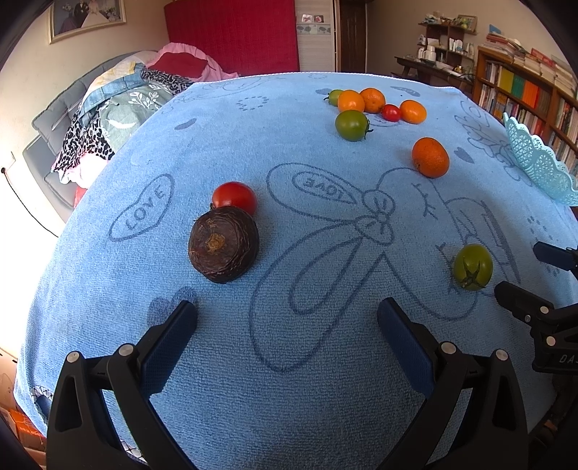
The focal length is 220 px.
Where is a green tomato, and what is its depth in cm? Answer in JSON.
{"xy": [472, 265], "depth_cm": 9.8}
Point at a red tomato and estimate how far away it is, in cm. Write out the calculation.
Pixel: (233, 193)
Edges: (214, 191), (256, 201)
Size in the image = √((256 - 214)² + (201 - 191)²) = 43 px
Physical size ≈ 2.8 cm
Distance from the camera = focal length × physical size / size in the image = 220 × 2.8 / 43 = 14.3 cm
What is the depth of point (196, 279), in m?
0.121
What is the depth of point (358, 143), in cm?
20.7
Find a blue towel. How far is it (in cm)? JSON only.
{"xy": [288, 374], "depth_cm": 9.1}
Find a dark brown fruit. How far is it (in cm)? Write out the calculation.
Pixel: (223, 242)
Edges: (205, 213), (241, 274)
Size in the image = √((241 - 205)² + (274 - 213)²) = 71 px
Physical size ≈ 3.7 cm
Distance from the camera = focal length × physical size / size in the image = 220 × 3.7 / 71 = 11.5 cm
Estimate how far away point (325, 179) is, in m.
0.174
